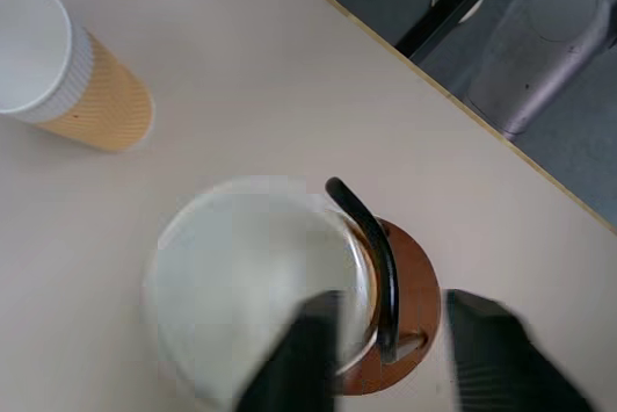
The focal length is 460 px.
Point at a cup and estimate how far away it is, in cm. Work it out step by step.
Pixel: (43, 71)
Opposite edges: (43, 128), (79, 25)
Span in the image = √((79 - 43)² + (128 - 25)²) = 109 px
Real span ≈ 5.8 cm
Depth = focal length · real span / span in the image = 460 · 5.8 / 109 = 24.5 cm
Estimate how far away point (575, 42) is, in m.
0.420
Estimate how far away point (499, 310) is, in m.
0.087
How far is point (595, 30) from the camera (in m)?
0.412
